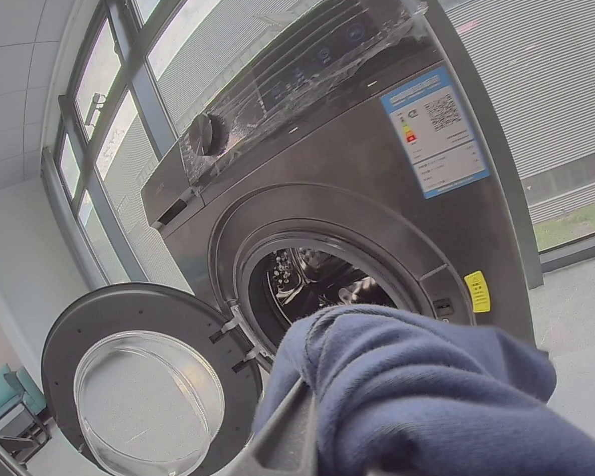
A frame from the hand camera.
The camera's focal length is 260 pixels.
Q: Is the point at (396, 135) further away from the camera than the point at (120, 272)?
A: No.
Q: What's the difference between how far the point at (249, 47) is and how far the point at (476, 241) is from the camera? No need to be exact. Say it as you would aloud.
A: Eighty-four centimetres.
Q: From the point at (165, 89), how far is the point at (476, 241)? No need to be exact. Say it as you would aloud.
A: One hundred eighty-four centimetres.
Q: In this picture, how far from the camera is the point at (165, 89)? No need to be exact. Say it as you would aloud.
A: One hundred forty-three centimetres.
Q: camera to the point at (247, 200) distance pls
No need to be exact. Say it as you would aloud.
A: Thirty-seven centimetres.
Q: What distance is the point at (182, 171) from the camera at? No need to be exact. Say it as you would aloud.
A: Forty centimetres.
